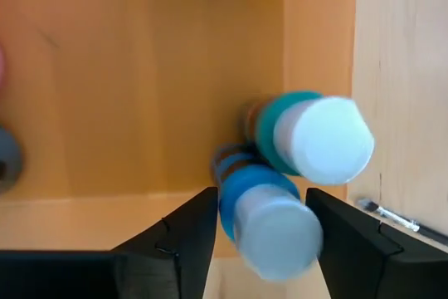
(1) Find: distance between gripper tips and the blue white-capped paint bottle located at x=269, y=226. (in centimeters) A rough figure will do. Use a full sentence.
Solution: The distance separating the blue white-capped paint bottle located at x=269, y=226 from the fingertips is 3 cm.
